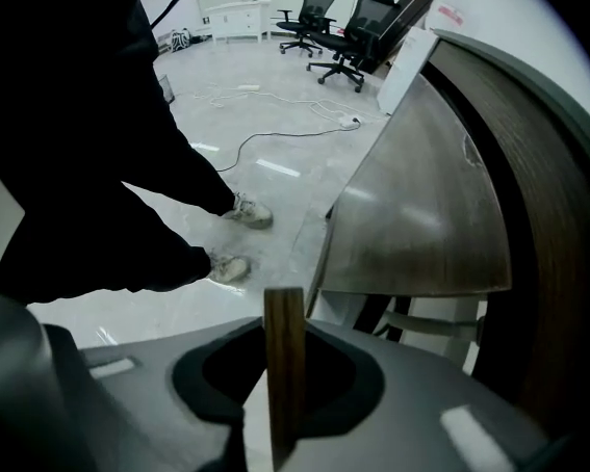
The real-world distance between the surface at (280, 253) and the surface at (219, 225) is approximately 32.0cm.
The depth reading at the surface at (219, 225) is 68.0cm.
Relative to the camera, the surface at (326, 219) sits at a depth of 74.4cm.
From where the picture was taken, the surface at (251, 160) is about 78.4cm away.
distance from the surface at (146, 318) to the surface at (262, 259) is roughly 69.2cm
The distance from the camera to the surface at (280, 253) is 68.1cm.
